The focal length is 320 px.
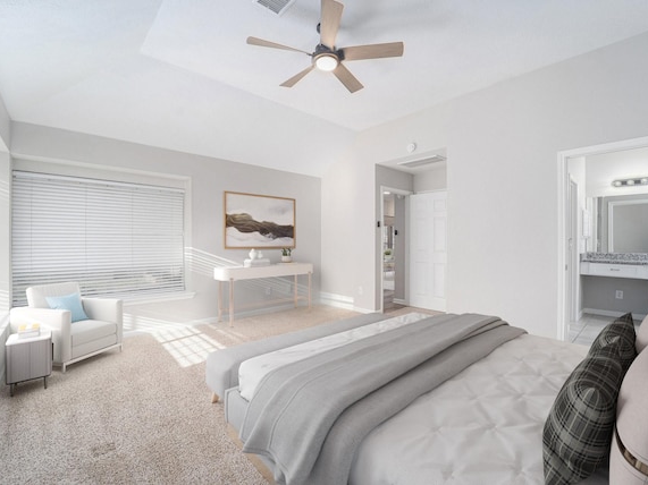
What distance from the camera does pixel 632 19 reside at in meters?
2.52

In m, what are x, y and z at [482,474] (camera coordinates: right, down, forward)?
(0.46, 0.67, 0.90)

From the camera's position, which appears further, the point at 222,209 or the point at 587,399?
the point at 222,209

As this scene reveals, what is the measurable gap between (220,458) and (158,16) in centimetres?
317

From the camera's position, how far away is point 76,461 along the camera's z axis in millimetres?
1763

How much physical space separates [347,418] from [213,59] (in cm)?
332

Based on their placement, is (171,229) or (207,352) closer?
(207,352)

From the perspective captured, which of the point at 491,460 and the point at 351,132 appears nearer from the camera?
the point at 491,460

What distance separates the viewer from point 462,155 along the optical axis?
3881 mm

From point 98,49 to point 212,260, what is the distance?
2.71 m

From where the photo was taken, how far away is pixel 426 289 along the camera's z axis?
542cm

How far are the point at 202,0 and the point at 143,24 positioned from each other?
1.98ft

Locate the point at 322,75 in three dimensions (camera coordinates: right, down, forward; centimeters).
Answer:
(-1, -180, 342)

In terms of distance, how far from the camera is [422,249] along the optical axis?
5476mm

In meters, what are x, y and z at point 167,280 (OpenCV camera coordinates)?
(-2.12, 0.52, 4.38)

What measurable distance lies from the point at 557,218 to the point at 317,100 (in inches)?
119

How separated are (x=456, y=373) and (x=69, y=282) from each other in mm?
3778

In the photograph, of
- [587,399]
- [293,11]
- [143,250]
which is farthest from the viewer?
[143,250]

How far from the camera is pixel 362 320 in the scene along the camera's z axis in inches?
101

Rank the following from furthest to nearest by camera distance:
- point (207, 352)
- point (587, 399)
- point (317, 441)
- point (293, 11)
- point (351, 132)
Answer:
1. point (351, 132)
2. point (207, 352)
3. point (293, 11)
4. point (317, 441)
5. point (587, 399)

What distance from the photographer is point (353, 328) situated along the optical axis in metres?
2.40

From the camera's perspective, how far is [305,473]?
3.72 ft

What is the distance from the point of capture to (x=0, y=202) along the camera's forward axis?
316 cm
